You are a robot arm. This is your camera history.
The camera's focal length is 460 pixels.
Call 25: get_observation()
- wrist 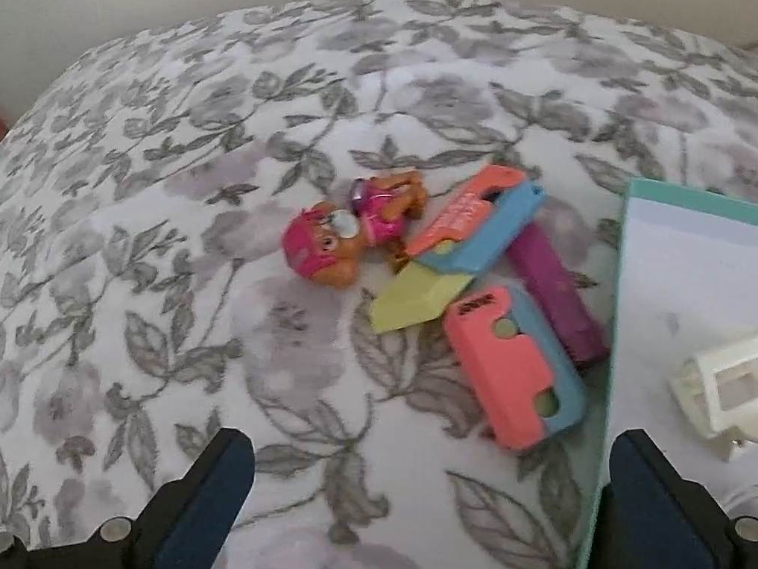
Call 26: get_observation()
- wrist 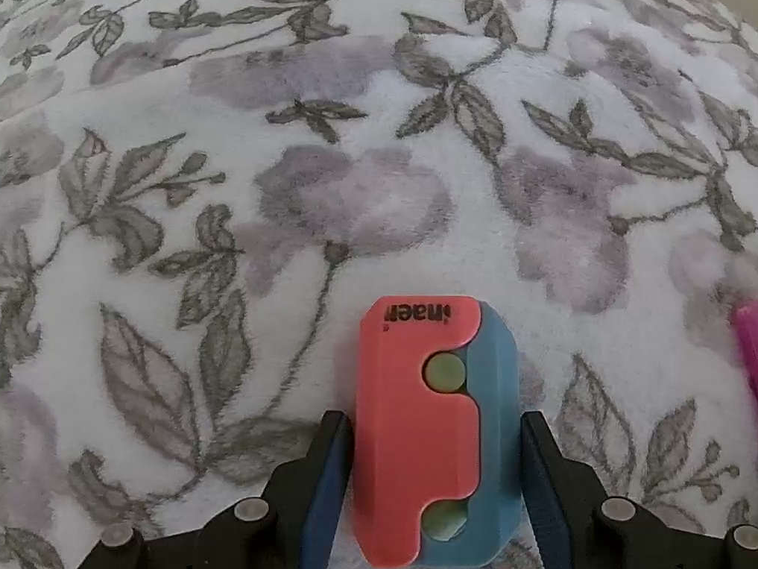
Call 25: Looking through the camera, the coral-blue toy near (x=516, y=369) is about 18.4 cm away.
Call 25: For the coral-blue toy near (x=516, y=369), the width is 4.2 cm.
